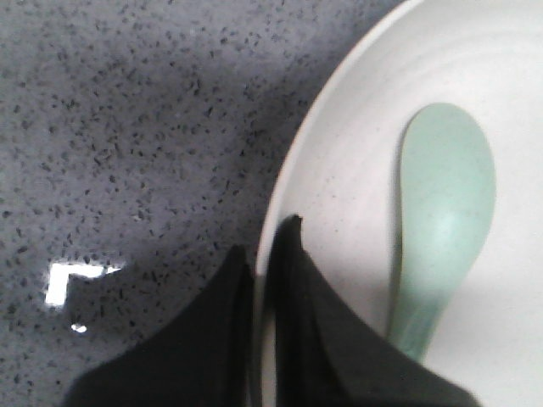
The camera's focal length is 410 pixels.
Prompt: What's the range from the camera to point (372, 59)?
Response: That's 13.7 cm.

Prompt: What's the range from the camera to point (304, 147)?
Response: That's 13.4 cm.

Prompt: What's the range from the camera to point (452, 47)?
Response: That's 15.1 cm.

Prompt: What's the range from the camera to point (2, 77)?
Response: That's 14.3 cm.

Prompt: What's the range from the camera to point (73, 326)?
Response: That's 14.2 cm.

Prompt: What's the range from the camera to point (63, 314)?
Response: That's 14.2 cm.

